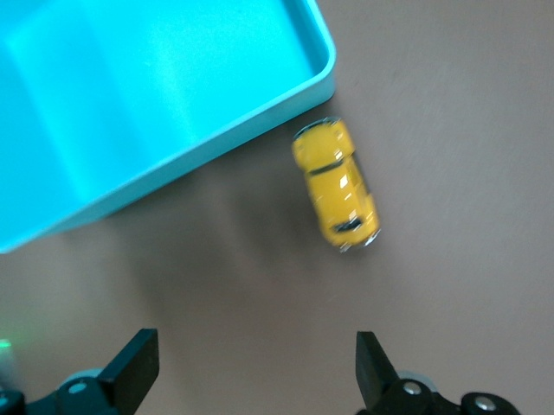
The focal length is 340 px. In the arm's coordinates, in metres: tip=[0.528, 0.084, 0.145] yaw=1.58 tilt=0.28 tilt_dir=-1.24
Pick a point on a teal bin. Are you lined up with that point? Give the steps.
Teal bin: at (125, 92)
Going straight down, the gripper lands at: (310, 252)
Error right in the image ~ -0.182 m
Error up in the image ~ 0.150 m
Image right, in the arm's axes = (cos(yaw), sin(yaw)) = (cos(1.58), sin(1.58)) = (-0.009, 1.000)
Image up, in the arm's axes = (-sin(yaw), cos(yaw)) = (-1.000, -0.009)
Move = error right * image right + error up * image up = -0.182 * (-0.009, 1.000) + 0.150 * (-1.000, -0.009) = (-0.148, -0.183) m
New position = tip + move = (0.528, 0.084) + (-0.148, -0.183) = (0.380, -0.099) m
Distance to move = sqrt((-0.148)**2 + (-0.183)**2) = 0.235 m
Lined up (within 0.02 m)? 0.235 >= 0.02, so no
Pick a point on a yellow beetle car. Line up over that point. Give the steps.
Yellow beetle car: at (324, 149)
Going straight down, the gripper lands at: (310, 252)
Error right in the image ~ 0.016 m
Error up in the image ~ 0.092 m
Image right, in the arm's axes = (cos(yaw), sin(yaw)) = (cos(1.58), sin(1.58)) = (-0.009, 1.000)
Image up, in the arm's axes = (-sin(yaw), cos(yaw)) = (-1.000, -0.009)
Move = error right * image right + error up * image up = 0.016 * (-0.009, 1.000) + 0.092 * (-1.000, -0.009) = (-0.092, 0.015) m
New position = tip + move = (0.528, 0.084) + (-0.092, 0.015) = (0.436, 0.099) m
Distance to move = sqrt((-0.092)**2 + 0.015**2) = 0.093 m
Lined up already (within 0.02 m)? 0.093 >= 0.02, so no
